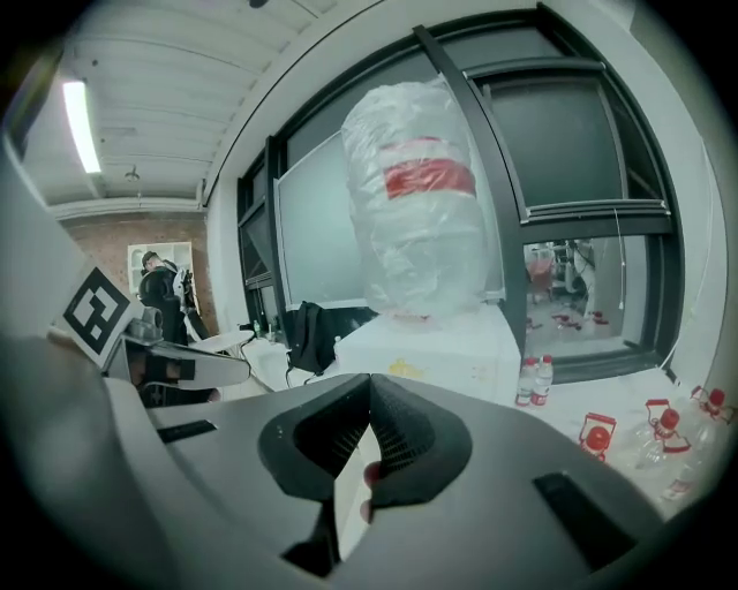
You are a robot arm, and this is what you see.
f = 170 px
<question>Which of the spot at pixel (x=489, y=173) and the dispenser at (x=432, y=347) is at the greater distance from the camera?</question>
<answer>The spot at pixel (x=489, y=173).</answer>
<question>What's the camera's distance to the spot at pixel (x=286, y=212)?</question>
<answer>About 139.4 cm.</answer>
<question>In this picture, how far from the camera is the spot at pixel (x=353, y=315)?</question>
<answer>About 117.8 cm.</answer>
<question>What's the range from the camera to the spot at pixel (x=349, y=179)?</question>
<answer>About 30.5 cm.</answer>
<question>What's the depth to the spot at pixel (x=513, y=385)?</question>
<answer>About 16.6 cm.</answer>
<question>Tell me how far it is between the spot at pixel (x=286, y=212) and the spot at pixel (x=423, y=317).</question>
<answer>About 155.7 cm.</answer>
<question>what depth is the spot at pixel (x=423, y=317) at</question>
<answer>About 29.7 cm.</answer>
